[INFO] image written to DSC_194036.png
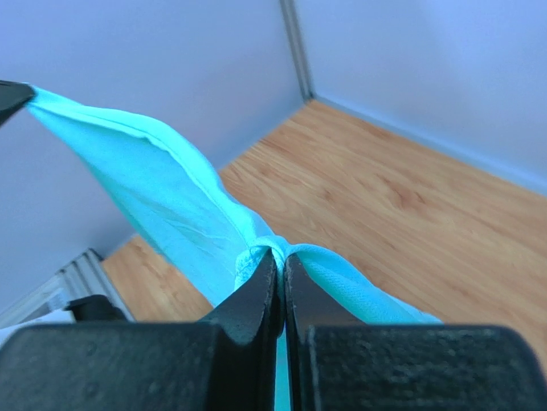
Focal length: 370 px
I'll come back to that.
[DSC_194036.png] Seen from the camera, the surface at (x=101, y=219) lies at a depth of 879 mm.
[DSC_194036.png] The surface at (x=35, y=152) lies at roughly 721 mm from the camera.
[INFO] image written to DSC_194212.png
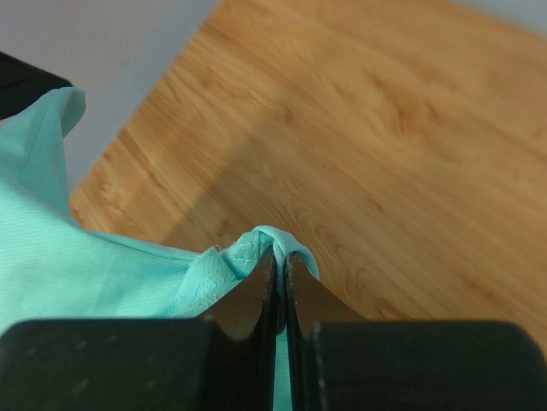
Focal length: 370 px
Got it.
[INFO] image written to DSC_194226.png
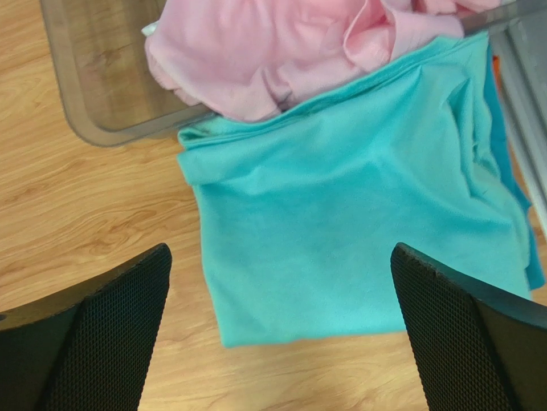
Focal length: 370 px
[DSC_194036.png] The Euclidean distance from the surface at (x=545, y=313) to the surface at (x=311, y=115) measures 701 mm.
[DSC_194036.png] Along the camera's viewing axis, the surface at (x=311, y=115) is 1015 mm out.
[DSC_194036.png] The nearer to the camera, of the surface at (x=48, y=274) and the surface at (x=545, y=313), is the surface at (x=545, y=313).
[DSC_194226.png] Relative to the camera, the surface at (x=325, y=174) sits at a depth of 288 mm.
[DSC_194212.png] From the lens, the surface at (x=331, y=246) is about 448 mm away.
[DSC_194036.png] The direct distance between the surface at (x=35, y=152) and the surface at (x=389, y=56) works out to 747 mm.
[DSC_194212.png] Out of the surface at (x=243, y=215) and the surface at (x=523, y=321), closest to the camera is the surface at (x=523, y=321).
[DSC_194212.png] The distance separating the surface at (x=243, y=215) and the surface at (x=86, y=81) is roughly 389 mm.
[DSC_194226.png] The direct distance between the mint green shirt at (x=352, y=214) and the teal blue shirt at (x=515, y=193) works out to 115 mm.
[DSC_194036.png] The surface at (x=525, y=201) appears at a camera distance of 674 mm.
